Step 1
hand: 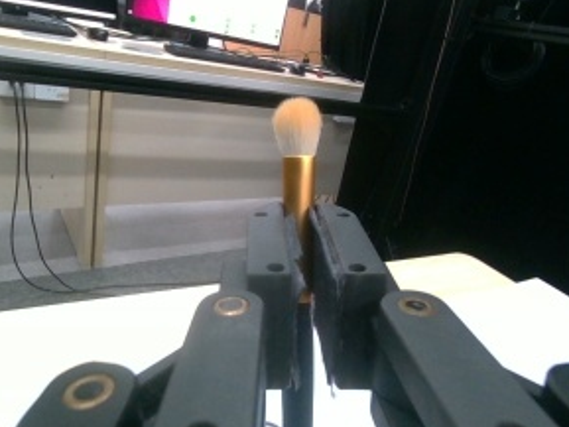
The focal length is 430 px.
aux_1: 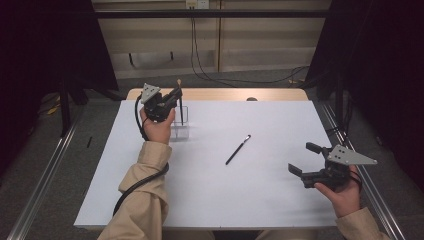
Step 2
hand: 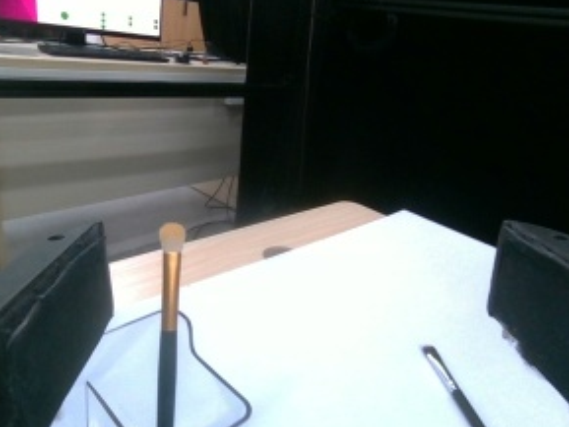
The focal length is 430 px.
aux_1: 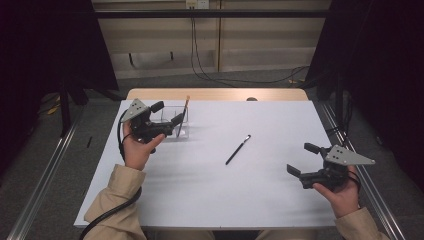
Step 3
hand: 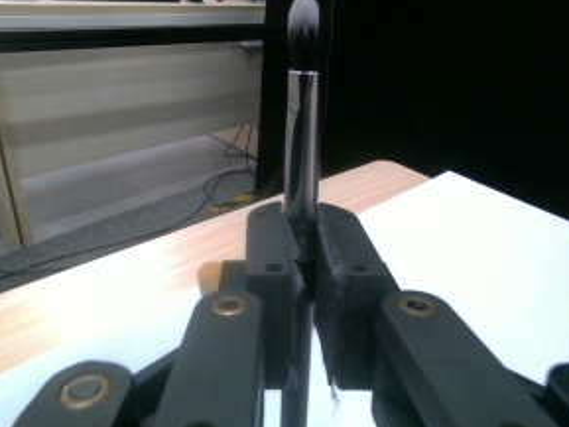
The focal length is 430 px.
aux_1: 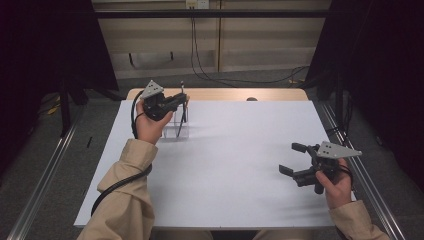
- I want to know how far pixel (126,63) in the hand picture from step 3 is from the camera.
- 1.38 metres
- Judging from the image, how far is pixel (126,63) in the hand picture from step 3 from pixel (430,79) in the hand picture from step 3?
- 0.96 metres
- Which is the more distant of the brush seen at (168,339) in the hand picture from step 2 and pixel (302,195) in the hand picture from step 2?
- pixel (302,195) in the hand picture from step 2
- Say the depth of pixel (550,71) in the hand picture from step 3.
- 1.05 metres
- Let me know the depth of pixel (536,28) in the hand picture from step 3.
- 1.05 metres
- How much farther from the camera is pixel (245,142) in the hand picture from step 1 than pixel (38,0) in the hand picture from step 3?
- 0.48 metres
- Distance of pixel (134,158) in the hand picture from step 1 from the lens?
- 1.38 metres
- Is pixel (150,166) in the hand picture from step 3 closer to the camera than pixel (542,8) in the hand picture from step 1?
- no
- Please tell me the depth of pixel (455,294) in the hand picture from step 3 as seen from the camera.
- 0.38 metres
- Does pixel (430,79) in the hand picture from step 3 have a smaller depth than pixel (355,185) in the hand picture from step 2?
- yes
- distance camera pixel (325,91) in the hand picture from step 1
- 1.64 metres
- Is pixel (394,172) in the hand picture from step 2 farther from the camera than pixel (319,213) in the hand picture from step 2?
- yes
